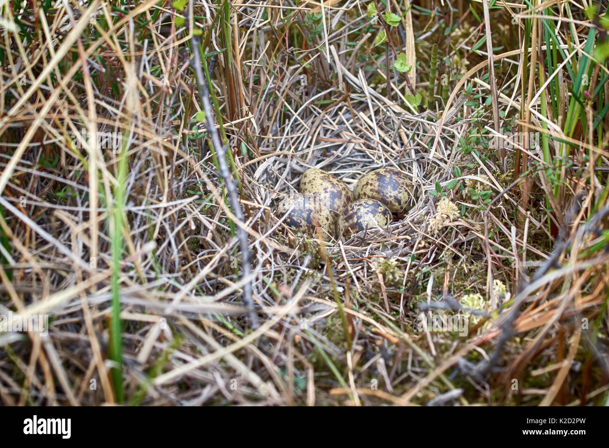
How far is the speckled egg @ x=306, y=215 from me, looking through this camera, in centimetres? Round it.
around 37 cm
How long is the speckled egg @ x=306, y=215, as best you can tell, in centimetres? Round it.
around 4 cm
